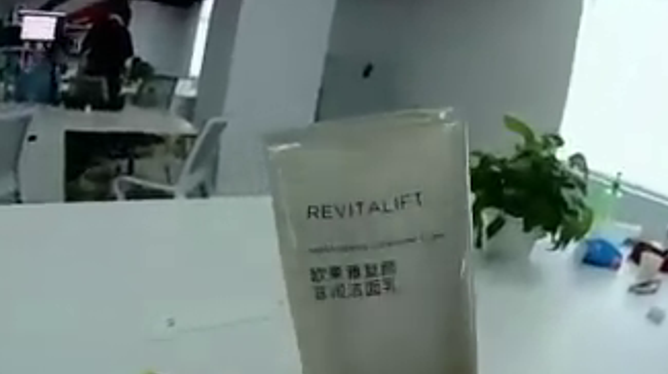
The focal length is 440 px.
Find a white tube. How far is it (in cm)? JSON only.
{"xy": [370, 192], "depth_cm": 9.9}
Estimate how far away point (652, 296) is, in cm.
100.5
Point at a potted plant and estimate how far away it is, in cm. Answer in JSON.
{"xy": [531, 192], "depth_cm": 99.6}
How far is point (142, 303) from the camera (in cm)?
59.0
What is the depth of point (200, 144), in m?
1.82
